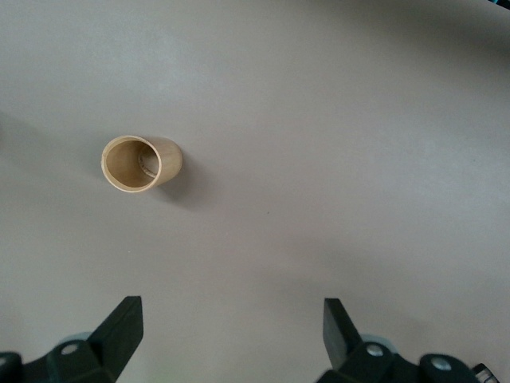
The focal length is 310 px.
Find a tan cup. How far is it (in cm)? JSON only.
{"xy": [137, 163], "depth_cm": 54.7}
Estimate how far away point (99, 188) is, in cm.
56.3
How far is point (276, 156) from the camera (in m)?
0.554
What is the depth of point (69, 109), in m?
0.539
